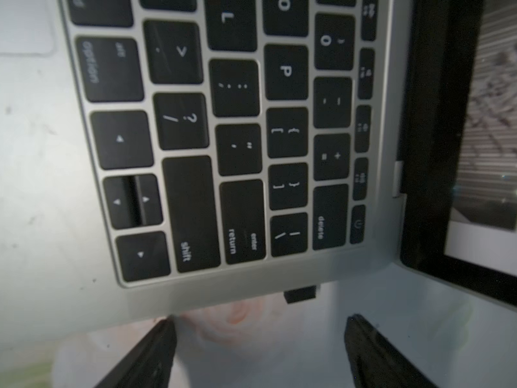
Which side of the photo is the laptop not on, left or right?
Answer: right
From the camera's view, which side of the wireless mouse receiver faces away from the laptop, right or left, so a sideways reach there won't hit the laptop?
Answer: right
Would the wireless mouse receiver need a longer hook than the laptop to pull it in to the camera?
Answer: yes
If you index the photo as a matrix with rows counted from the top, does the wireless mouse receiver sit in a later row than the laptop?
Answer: yes
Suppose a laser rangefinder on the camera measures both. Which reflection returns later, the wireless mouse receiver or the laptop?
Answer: the wireless mouse receiver
